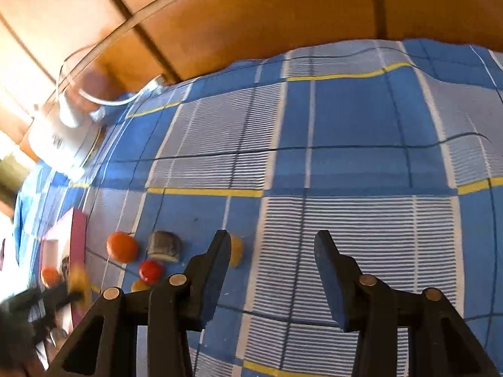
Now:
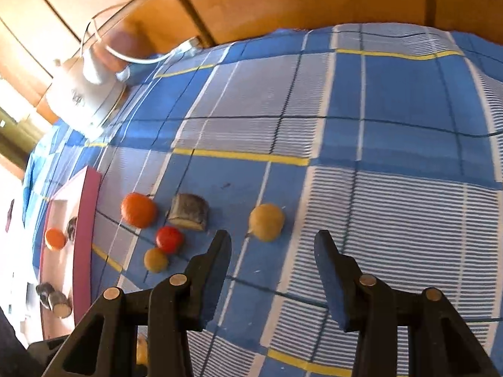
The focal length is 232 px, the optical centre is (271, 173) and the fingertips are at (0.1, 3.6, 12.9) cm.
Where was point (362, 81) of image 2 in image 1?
[311, 108]
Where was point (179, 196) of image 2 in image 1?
[155, 233]
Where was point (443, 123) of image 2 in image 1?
[391, 139]
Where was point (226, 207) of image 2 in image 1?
[195, 240]
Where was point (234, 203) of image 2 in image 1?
[202, 236]
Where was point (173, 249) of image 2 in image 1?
[154, 280]
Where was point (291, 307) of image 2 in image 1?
[258, 323]
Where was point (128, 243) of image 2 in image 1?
[116, 277]
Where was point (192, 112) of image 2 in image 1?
[161, 152]
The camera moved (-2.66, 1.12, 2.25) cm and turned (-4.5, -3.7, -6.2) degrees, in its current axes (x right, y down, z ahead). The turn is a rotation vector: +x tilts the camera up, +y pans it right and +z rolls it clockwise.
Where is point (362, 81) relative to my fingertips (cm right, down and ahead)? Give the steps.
Same point in image 1: (311, 108)
Lens distortion: too large to triangulate
Depth by eye ≈ 21.6 cm
Right of the camera ≈ 9.6 cm
Down from the camera ≈ -9.7 cm
Offset = (right, down, depth) - fingertips = (9.6, -9.7, 21.6) - (0.1, 3.6, 12.9) = (9.5, -13.3, 8.7) cm
Would closing now pinch that exact spot? no
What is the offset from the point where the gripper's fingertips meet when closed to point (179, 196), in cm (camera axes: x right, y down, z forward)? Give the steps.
Same point in image 1: (155, 233)
Lens distortion: too large to triangulate
Depth by eye ≈ 18.9 cm
Right of the camera ≈ -8.1 cm
Down from the camera ≈ 2.0 cm
Offset = (right, down, depth) - fingertips = (-8.1, 2.0, 18.9) - (0.1, 3.6, 12.9) = (-8.2, -1.6, 6.0) cm
Would closing now pinch that exact spot? no
